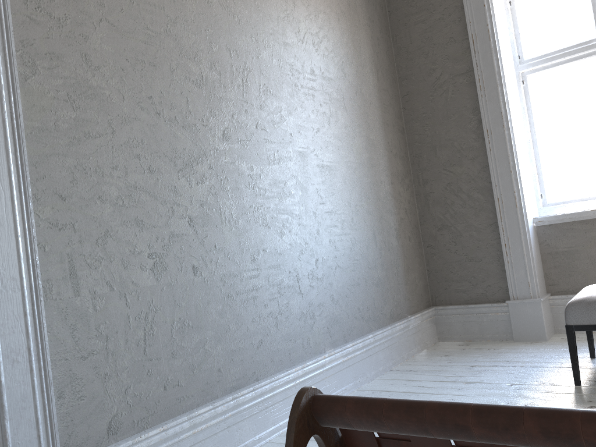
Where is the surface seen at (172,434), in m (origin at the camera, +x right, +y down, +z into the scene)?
(-0.59, 0.84, 2.05)

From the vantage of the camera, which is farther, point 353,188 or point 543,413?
point 353,188

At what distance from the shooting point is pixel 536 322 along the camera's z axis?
12.4 ft

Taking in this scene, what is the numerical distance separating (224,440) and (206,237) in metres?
0.91

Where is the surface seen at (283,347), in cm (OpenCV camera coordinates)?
(-20, 66, 272)

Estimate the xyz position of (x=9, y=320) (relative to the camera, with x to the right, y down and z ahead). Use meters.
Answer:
(-0.99, 0.31, 1.64)

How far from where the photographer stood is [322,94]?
339cm

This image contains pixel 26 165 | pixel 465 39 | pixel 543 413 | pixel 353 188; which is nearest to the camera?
pixel 543 413

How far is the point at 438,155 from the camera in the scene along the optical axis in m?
4.21

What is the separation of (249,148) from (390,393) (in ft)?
5.31

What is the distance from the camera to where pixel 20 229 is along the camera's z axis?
5.61ft

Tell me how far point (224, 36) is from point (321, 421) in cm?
244

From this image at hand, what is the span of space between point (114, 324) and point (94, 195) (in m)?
0.50

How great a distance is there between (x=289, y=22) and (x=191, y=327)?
1990 mm

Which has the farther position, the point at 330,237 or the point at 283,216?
the point at 330,237

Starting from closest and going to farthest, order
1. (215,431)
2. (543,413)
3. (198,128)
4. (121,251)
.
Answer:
(543,413), (121,251), (215,431), (198,128)

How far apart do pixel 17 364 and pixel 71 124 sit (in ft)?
2.86

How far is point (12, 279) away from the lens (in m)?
1.67

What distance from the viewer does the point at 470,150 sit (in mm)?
4062

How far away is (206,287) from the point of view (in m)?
2.36

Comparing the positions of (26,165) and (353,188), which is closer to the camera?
(26,165)

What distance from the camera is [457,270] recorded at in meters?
4.16

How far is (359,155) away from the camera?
368 cm
